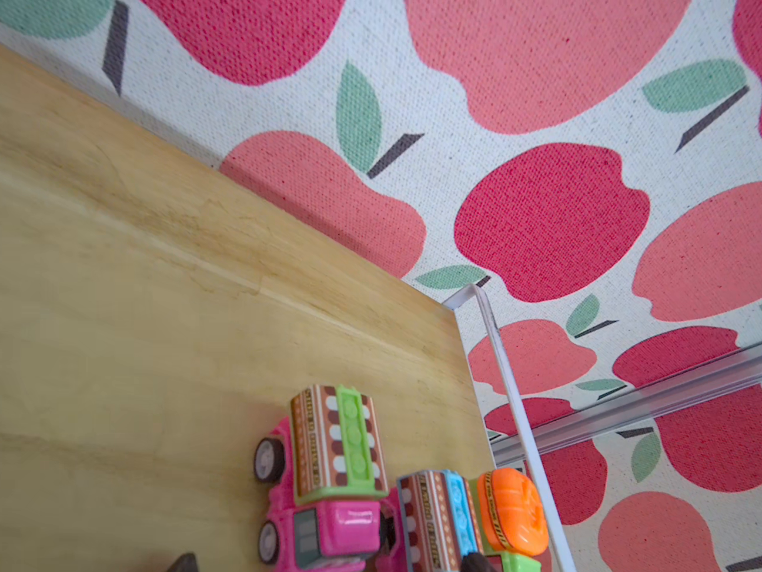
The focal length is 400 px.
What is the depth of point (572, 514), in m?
0.611
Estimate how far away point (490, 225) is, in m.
0.342
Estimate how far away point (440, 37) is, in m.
0.232
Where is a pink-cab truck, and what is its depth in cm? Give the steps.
Pixel: (319, 456)
Opposite edges: (269, 490), (386, 484)
Span in pixels = sqrt((386 - 269)^2 + (490 - 484)^2) = 117 px
True span: about 3.4 cm
Distance from the camera = focal length * true span / span in pixels = 400 * 3.4 / 117 = 11.6 cm
